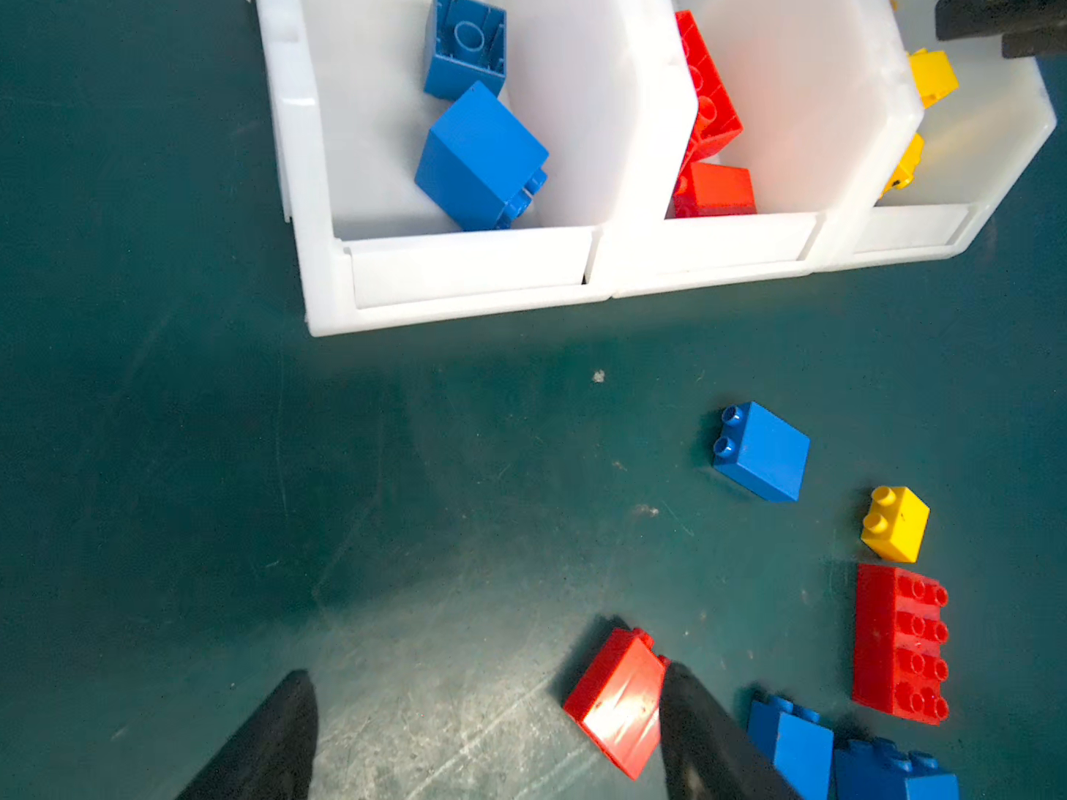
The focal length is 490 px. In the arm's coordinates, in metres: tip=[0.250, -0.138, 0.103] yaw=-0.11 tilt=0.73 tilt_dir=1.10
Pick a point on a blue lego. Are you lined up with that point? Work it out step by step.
Blue lego: at (482, 176)
Spot straight below the gripper: (401, 588)
Error right in the picture ≈ 0.020 m
Error up in the picture ≈ 0.141 m
Picture right, in the arm's axes = (cos(yaw), sin(yaw)) = (cos(-0.11), sin(-0.11)) = (0.994, -0.110)
Picture up, in the arm's axes = (-sin(yaw), cos(yaw)) = (0.110, 0.994)
Move = error right × picture right + error up × picture up = 0.020 × (0.994, -0.110) + 0.141 × (0.110, 0.994) = (0.035, 0.138) m
Target = tip + move = (0.250, -0.138) + (0.035, 0.138) = (0.285, 0.000) m
Length of the move = √(0.035² + 0.138²) = 0.142 m
Lined up (within 0.02 m)? 0.142 ≥ 0.02, so no
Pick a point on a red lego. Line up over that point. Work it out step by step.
Red lego: at (614, 703)
Spot straight below the gripper: (401, 588)
Error right in the picture ≈ 0.081 m
Error up in the picture ≈ -0.041 m
Picture right, in the arm's axes = (cos(yaw), sin(yaw)) = (cos(-0.11), sin(-0.11)) = (0.994, -0.110)
Picture up, in the arm's axes = (-sin(yaw), cos(yaw)) = (0.110, 0.994)
Move = error right × picture right + error up × picture up = 0.081 × (0.994, -0.110) + (-0.041) × (0.110, 0.994) = (0.076, -0.050) m
Target = tip + move = (0.250, -0.138) + (0.076, -0.050) = (0.326, -0.188) m
Length of the move = √(0.076² + (-0.050)²) = 0.091 m
Lined up to begin with (within 0.02 m)? 0.091 ≥ 0.02, so no
